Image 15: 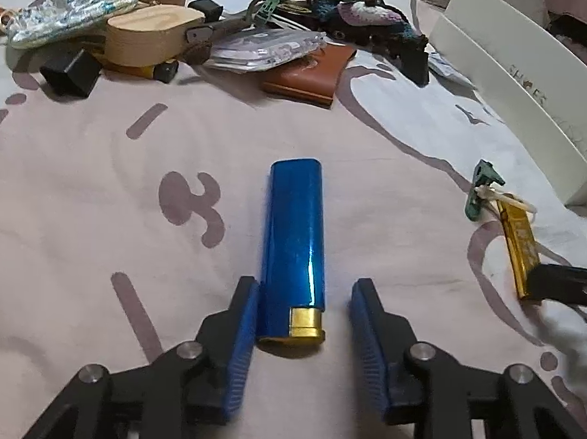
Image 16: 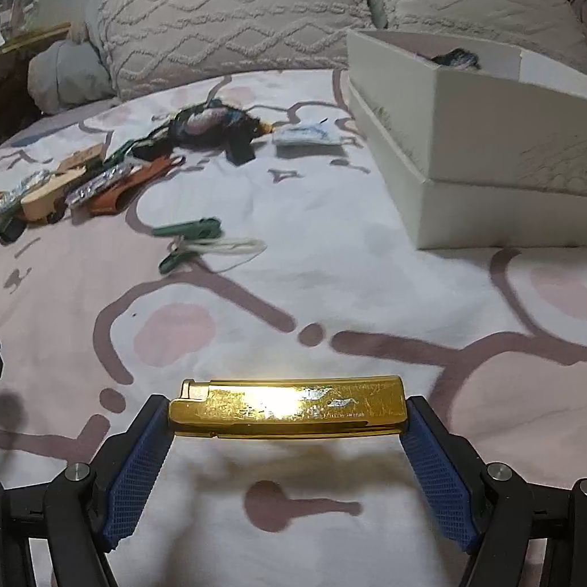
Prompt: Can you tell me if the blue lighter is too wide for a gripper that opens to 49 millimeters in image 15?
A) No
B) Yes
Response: A)

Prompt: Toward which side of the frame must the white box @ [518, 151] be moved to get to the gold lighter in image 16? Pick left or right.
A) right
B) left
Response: B)

